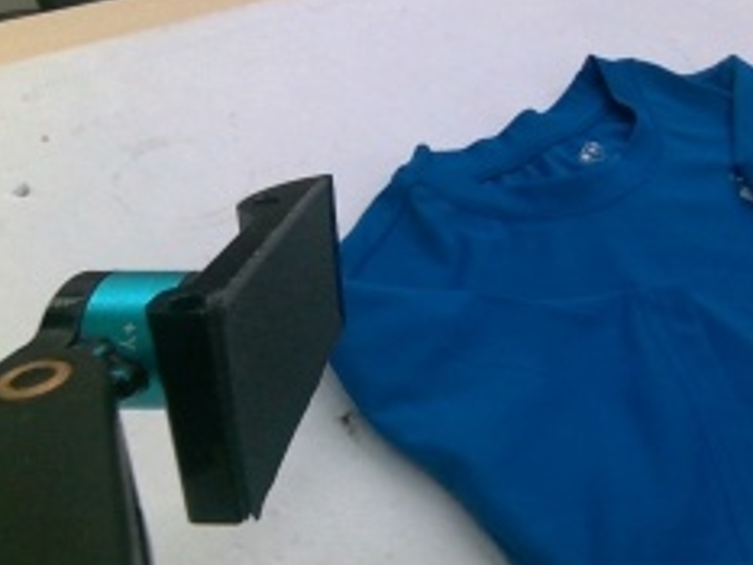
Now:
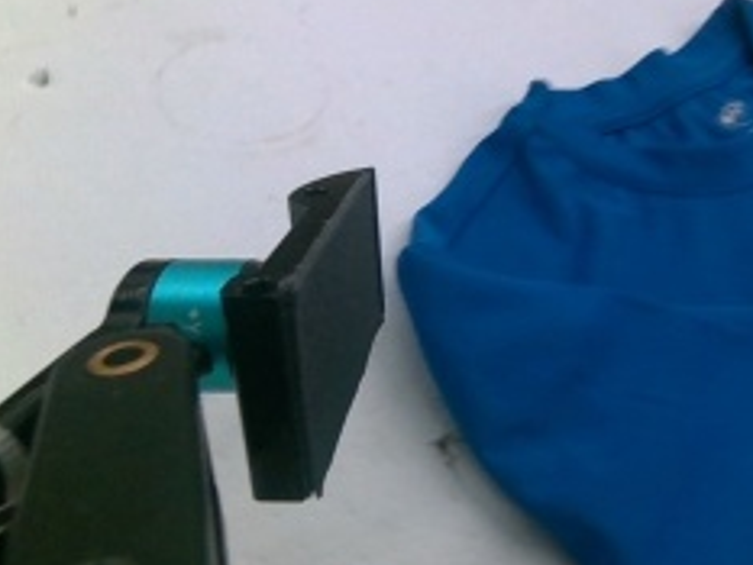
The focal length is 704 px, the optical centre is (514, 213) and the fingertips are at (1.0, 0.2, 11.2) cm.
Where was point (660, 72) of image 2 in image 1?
[529, 127]
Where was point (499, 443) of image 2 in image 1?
[386, 410]
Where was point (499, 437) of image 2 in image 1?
[386, 405]
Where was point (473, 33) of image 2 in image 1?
[373, 116]
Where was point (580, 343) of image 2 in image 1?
[452, 333]
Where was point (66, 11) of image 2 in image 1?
[40, 138]
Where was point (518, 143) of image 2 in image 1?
[405, 194]
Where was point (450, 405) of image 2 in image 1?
[349, 389]
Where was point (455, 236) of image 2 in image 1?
[358, 267]
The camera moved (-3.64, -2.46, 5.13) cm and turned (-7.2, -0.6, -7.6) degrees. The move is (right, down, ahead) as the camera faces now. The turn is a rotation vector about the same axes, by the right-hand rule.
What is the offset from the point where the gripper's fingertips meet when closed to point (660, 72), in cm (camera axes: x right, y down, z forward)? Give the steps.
Same point in image 1: (529, 127)
Lens distortion: small
Corrected for the turn = (529, 127) rotated by (7.2, 0.6, 7.6) degrees = (554, 39)
Shift in x = 554 - 660 = -106 px
Pixels from centre = 554 - 514 = 40 px
Depth = (focal length * move right - pixels from centre * move ahead) / shift = (704 * (-3.64) - 40 * 5.13) / (-106) = (-2562.56 - 205.2) / (-106) = -2767.76 / (-106) = 26.1 cm
Right of the camera = (x - centre x) * depth / focal length = (660 - 514) * 26.1 / 704 = 5.4 cm
Down from the camera = (y - centre y) * depth / focal length = (72 - 213) * 26.1 / 704 = -5.2 cm
From the fingertips = (right, down, depth) - fingertips = (5.4, -5.2, 26.1) - (1.0, 0.2, 11.2) = (4.4, -5.4, 14.9) cm
Between the fingers? no
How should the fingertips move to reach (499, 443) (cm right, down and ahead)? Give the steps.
Same point in image 1: (386, 410)
Lens distortion: small
Corrected for the turn = (386, 410) rotated by (7.2, 0.6, 7.6) degrees = (378, 300)
Shift in y = 300 - 443 = -143 px
Pixels from centre = 300 - 213 = 87 px
Depth = (focal length * move down - pixels from centre * move ahead) / shift = (704 * (-2.46) - 87 * 5.13) / (-143) = (-1731.84 - 446.31) / (-143) = -2178.15 / (-143) = 15.2 cm
Right of the camera = (x - centre x) * depth / focal length = (499 - 514) * 15.2 / 704 = -0.3 cm
Down from the camera = (y - centre y) * depth / focal length = (443 - 213) * 15.2 / 704 = 5.0 cm
From the fingertips = (right, down, depth) - fingertips = (-0.3, 5.0, 15.2) - (1.0, 0.2, 11.2) = (-1.3, 4.8, 4.0) cm
Between the fingers? no
